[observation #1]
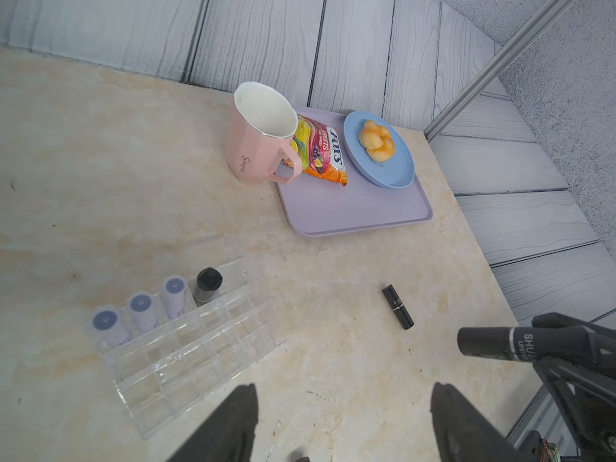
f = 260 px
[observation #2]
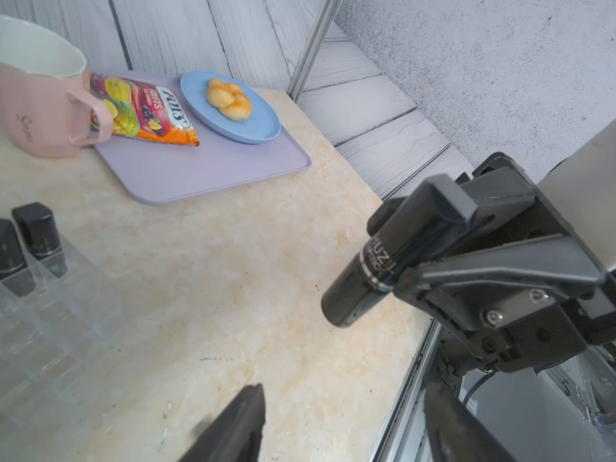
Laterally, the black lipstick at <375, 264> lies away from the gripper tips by 0.014 m right.
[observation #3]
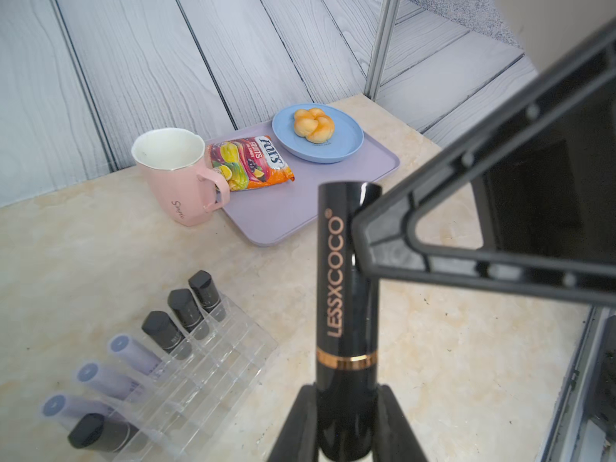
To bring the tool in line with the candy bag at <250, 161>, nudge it left.
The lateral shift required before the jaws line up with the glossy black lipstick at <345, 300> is 0.002 m right.
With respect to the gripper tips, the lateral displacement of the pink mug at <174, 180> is 0.201 m left.
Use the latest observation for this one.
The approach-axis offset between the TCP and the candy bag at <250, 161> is 0.389 m.
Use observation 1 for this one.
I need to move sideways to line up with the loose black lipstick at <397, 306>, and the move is 0.104 m right.
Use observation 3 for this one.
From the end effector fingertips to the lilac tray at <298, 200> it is 0.384 m.
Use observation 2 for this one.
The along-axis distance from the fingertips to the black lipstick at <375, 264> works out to 0.021 m.
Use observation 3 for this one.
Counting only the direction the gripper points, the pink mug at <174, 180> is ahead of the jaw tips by 0.256 m.
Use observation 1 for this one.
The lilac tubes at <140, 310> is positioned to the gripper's left.
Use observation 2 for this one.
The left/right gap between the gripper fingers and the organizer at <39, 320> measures 0.265 m left.
